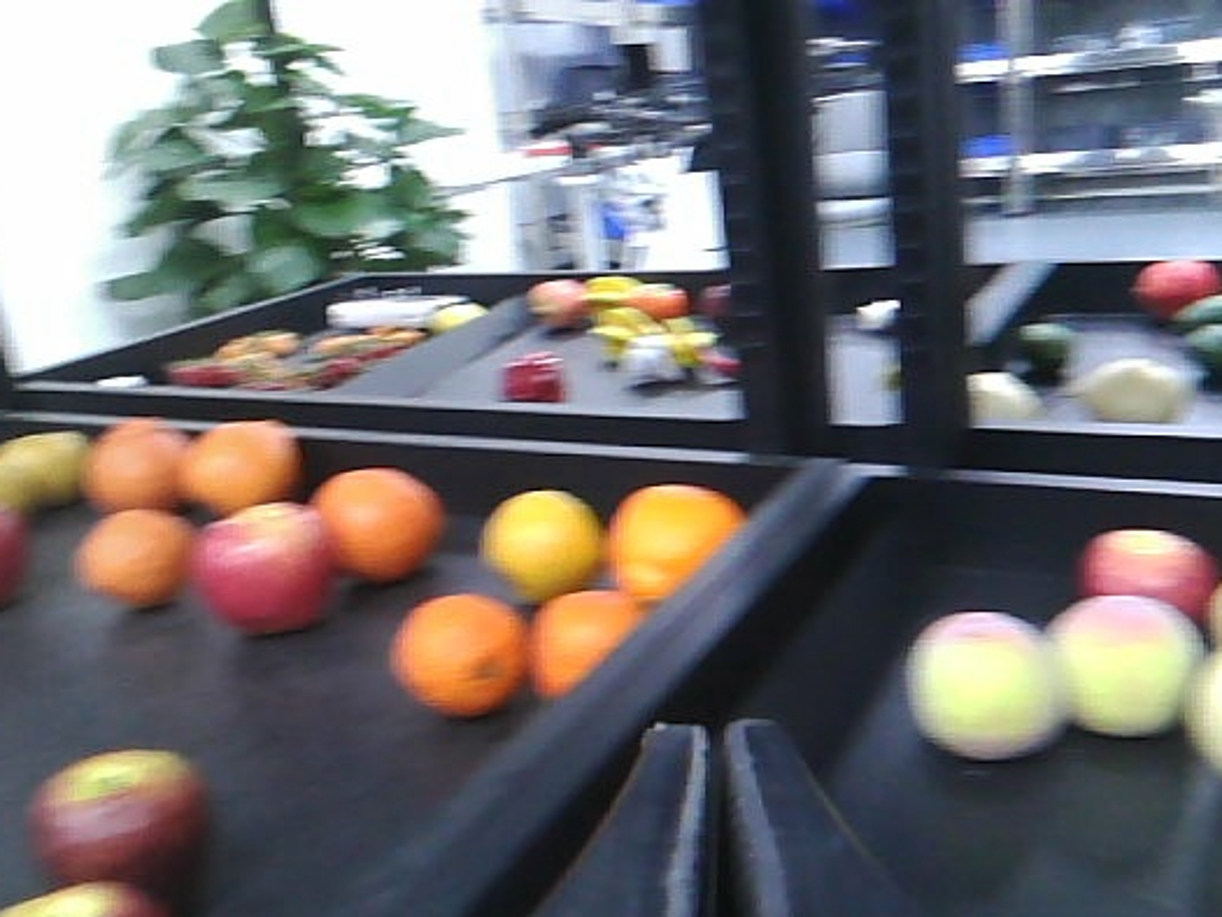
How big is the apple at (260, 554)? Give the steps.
Actual span ≈ 9.1 cm
Edges: (253, 508), (273, 632)
Span in pixels = √((273 − 253)² + (632 − 508)²) = 126 px
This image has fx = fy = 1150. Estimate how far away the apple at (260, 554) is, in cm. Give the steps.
Distance = focal length × actual span / span in pixels = 1150 × 9.1 / 126 = 83.1 cm
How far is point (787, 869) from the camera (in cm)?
8.8
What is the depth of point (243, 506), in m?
1.043
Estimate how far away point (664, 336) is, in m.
1.431
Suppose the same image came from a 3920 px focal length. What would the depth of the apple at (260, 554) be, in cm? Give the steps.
Distance = focal length × actual span / span in pixels = 3920 × 9.1 / 126 = 283.1 cm
